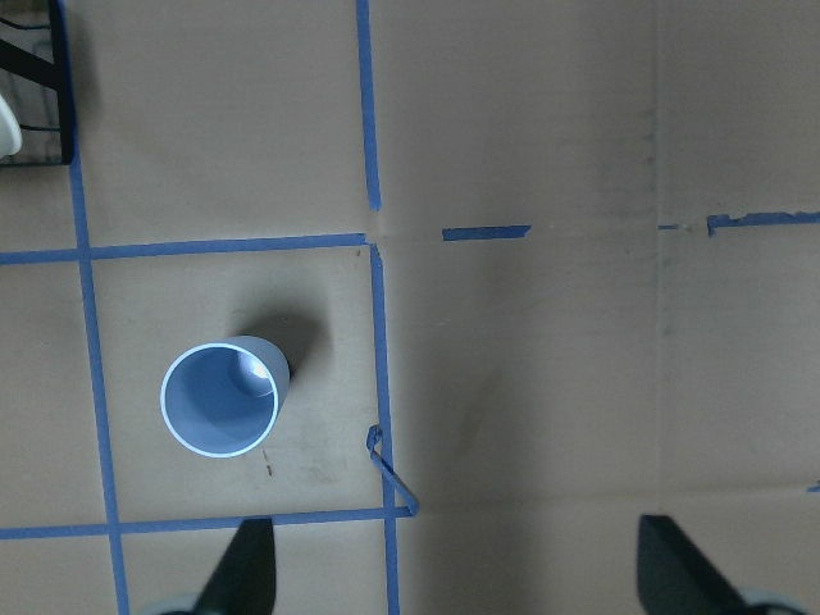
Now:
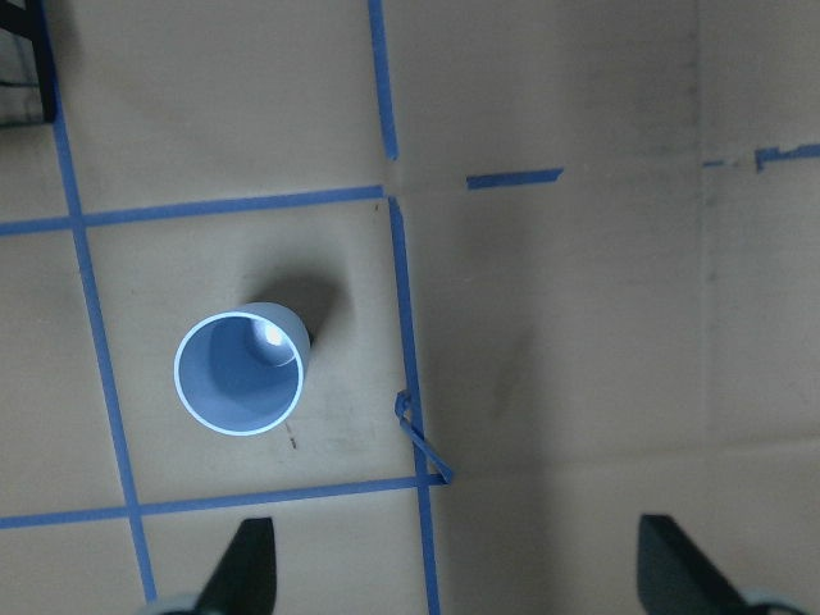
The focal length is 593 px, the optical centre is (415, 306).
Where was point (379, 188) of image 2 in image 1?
[362, 236]
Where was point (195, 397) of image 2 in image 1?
[178, 421]
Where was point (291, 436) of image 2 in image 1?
[268, 463]
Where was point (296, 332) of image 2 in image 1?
[276, 364]
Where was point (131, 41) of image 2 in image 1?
[145, 96]
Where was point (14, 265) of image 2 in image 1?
[22, 291]
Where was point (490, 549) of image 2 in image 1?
[452, 582]
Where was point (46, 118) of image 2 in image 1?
[64, 160]
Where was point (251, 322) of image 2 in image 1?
[236, 353]
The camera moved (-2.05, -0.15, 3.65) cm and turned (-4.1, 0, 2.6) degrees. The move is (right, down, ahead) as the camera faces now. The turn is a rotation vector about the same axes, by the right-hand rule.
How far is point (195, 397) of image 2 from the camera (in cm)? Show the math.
In image 1: (178, 421)
Lens distortion: small
Without the rotation = (178, 421) rotated by (4.1, 0, -2.6) degrees = (185, 388)
Parallax in x = 185 - 195 = -10 px
Pixels from centre = 185 - 415 = -230 px
Depth = (focal length × move right - pixels from centre × move ahead) / parallax = (593 × (-2.05) - (-230) × 3.65) / (-10) = (-1215.65 - (-839.5)) / (-10) = -376.15 / (-10) = 37.6 cm
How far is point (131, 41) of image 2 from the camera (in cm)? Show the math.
In image 1: (145, 96)
Lens distortion: small
Without the rotation = (145, 96) rotated by (4.1, 0, -2.6) degrees = (127, 60)
Parallax in y = 60 - 41 = 19 px
Pixels from centre = 60 - 306 = -246 px
Depth = (focal length × move down - pixels from centre × move ahead) / parallax = (593 × (-0.15) - (-246) × 3.65) / 19 = (-88.95 - (-897.9)) / 19 = 808.95 / 19 = 42.6 cm
